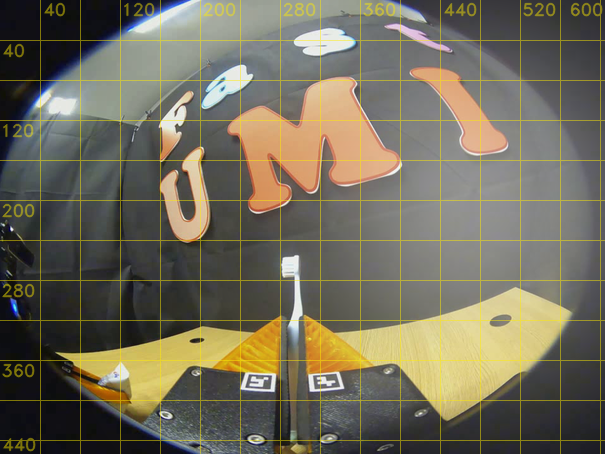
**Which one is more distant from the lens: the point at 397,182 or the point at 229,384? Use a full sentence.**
When the point at 397,182 and the point at 229,384 are compared by camera distance, the farther is the point at 397,182.

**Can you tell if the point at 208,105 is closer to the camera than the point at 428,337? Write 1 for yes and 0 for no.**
0

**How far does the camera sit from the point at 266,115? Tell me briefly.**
The point at 266,115 is at a depth of 45.5 cm.

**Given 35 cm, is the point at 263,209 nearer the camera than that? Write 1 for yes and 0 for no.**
0

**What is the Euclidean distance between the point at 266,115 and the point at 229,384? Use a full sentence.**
As the crow flies, the point at 266,115 to the point at 229,384 is 56.6 cm.

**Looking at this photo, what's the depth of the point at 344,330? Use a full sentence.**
Relative to the camera, the point at 344,330 sits at a depth of 45.1 cm.

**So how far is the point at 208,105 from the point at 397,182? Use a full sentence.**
The distance from the point at 208,105 to the point at 397,182 is 67.4 cm.

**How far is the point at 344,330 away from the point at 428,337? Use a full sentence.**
The point at 344,330 and the point at 428,337 are 21.7 cm apart.

